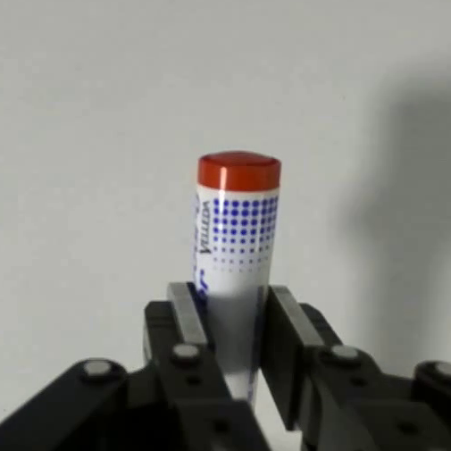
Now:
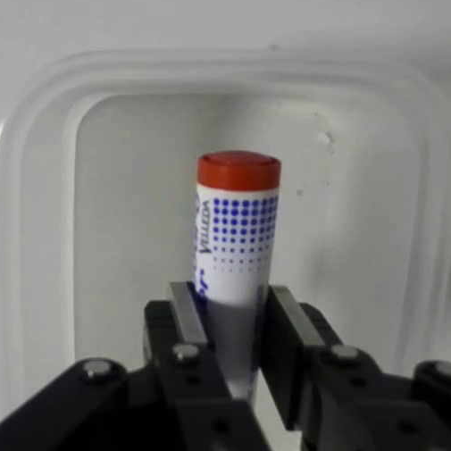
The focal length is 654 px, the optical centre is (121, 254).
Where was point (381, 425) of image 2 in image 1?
on the gripper
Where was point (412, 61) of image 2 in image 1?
out of view
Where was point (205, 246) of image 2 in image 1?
moved
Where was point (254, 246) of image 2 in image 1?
moved
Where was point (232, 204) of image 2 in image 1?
moved
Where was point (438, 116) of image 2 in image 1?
out of view
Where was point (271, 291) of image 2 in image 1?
on the gripper
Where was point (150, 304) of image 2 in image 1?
on the gripper
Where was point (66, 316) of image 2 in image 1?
out of view
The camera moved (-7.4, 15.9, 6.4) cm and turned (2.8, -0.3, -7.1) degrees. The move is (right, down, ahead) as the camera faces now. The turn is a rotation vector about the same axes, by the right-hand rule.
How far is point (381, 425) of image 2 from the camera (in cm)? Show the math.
In image 1: it moves with the camera, so can't triangulate
Depth by eye ≈ 9.9 cm
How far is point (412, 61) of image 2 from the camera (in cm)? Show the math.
In image 1: out of view, so can't triangulate
Depth by eye ≈ 19.9 cm
